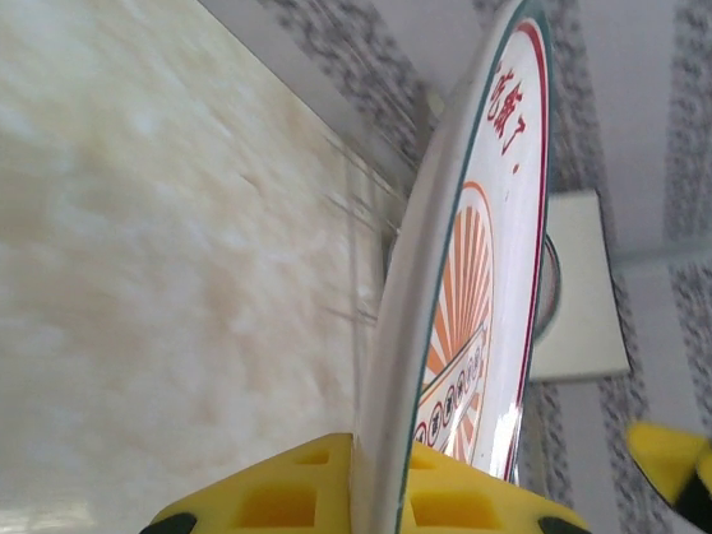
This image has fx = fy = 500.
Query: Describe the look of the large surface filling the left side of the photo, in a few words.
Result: glossy, cream marbled surface
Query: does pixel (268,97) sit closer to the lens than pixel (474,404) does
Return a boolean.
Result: false
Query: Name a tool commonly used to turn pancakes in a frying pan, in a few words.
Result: a spatula
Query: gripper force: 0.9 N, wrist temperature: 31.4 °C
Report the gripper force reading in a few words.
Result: 0.9 N
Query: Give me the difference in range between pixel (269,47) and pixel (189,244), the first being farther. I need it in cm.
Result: 9.3
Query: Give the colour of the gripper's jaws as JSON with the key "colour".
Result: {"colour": "yellow"}
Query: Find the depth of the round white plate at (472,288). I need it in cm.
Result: 15.4
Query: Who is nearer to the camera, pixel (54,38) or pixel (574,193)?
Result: pixel (54,38)
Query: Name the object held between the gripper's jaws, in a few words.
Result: a white plate
